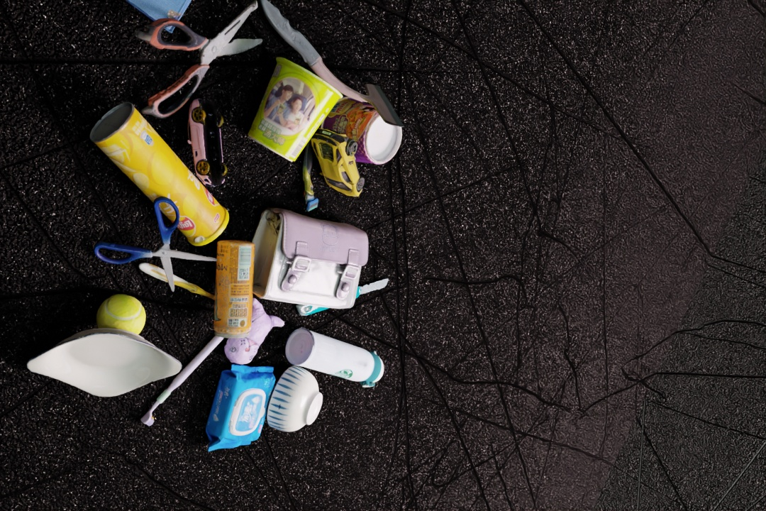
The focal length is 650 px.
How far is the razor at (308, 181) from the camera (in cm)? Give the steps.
Opposite edges: (305, 147), (312, 210)
True span parallel to the image plane ≈ 10.3 cm
Span in pixels = sqrt((312 - 305)^2 + (210 - 147)^2) = 63 px
Distance from the camera = focal length * true span / span in pixels = 650 * 10.3 / 63 = 106.3 cm
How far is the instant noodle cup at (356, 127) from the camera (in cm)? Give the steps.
Opposite edges: (332, 109), (396, 154)
True span parallel to the image plane ≈ 12.7 cm
Span in pixels = sqrt((396 - 332)^2 + (154 - 109)^2) = 78 px
Distance from the camera = focal length * true span / span in pixels = 650 * 12.7 / 78 = 105.8 cm
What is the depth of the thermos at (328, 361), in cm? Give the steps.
Opposite edges: (286, 342), (382, 374)
True span parallel to the image plane ≈ 19.0 cm
Span in pixels = sqrt((382 - 286)^2 + (374 - 342)^2) = 101 px
Distance from the camera = focal length * true span / span in pixels = 650 * 19.0 / 101 = 122.3 cm
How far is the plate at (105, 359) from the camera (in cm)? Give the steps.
Opposite edges: (27, 364), (181, 367)
True span parallel to the image plane ≈ 21.1 cm
Span in pixels = sqrt((181 - 27)^2 + (367 - 364)^2) = 154 px
Distance from the camera = focal length * true span / span in pixels = 650 * 21.1 / 154 = 89.1 cm
